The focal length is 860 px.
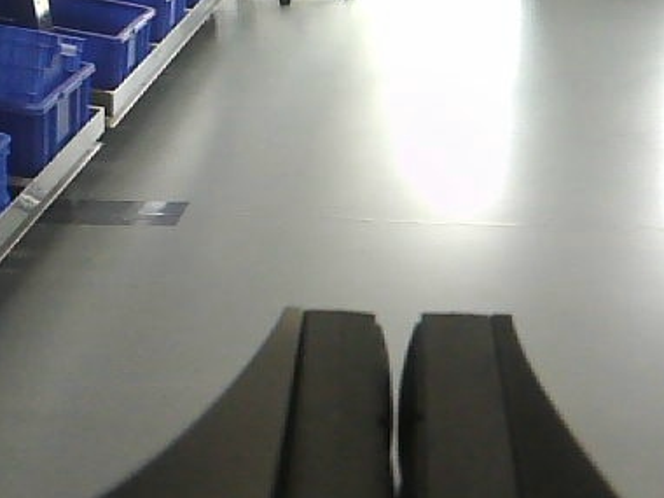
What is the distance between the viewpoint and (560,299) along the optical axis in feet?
5.810

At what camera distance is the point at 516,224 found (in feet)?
6.704

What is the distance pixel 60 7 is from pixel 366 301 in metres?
1.331

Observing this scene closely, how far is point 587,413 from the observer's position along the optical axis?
1478 mm

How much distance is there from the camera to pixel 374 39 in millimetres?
3350

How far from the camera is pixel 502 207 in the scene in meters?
2.126

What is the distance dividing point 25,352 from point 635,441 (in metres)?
1.104

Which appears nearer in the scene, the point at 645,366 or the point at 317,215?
the point at 645,366

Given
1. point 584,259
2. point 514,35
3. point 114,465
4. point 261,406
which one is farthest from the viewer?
point 514,35

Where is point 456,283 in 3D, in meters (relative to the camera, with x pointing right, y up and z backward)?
(0.263, -0.074, -1.832)

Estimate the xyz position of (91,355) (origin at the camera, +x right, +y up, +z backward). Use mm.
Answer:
(-448, -197, -1665)

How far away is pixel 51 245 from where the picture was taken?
2.033m

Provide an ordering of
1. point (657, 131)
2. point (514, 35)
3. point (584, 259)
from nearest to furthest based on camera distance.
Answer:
point (584, 259) → point (657, 131) → point (514, 35)

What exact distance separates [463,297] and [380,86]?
129.6 cm

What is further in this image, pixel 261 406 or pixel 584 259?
pixel 584 259

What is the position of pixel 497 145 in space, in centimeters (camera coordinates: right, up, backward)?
(47.1, 29.4, -244.8)

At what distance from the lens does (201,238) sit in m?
2.043

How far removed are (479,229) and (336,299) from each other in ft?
1.431

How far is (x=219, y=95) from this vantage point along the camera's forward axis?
2.868 m

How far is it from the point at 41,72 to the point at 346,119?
1.045 m

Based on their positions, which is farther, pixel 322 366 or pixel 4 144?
pixel 4 144

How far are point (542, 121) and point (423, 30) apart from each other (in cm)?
104.1

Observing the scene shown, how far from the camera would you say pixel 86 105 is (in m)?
2.100
